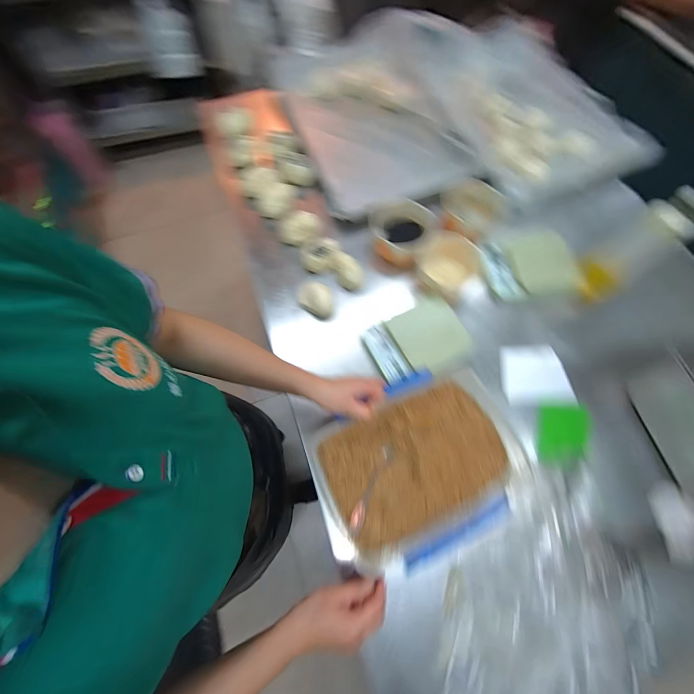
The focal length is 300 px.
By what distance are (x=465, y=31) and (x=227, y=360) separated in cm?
95.9

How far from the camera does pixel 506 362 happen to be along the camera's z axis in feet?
2.053

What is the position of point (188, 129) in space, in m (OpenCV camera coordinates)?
(-1.126, -1.542, 2.148)

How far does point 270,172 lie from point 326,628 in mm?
903

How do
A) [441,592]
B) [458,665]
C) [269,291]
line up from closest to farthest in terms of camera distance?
1. [458,665]
2. [441,592]
3. [269,291]

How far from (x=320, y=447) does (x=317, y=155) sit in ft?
2.647

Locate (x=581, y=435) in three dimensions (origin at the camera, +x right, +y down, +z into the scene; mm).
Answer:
(430, 162, 555)

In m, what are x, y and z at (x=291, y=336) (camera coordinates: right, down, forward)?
(-0.132, -0.026, 0.725)

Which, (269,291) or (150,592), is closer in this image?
(150,592)

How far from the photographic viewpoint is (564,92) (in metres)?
0.996

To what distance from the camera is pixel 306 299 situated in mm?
641

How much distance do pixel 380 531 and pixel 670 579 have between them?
19.12 inches

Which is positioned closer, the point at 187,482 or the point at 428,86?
the point at 187,482

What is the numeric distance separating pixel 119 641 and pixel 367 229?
2.467ft

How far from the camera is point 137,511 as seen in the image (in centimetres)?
20.4

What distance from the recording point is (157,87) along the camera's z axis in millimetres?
1949

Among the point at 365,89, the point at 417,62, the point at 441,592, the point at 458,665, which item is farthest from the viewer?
the point at 365,89

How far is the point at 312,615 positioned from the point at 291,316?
50.7 centimetres

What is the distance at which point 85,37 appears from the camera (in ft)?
5.875

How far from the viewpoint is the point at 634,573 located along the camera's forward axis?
398 millimetres

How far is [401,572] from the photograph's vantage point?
53.4 cm

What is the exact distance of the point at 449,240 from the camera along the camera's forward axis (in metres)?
0.672

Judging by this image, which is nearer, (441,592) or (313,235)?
(441,592)
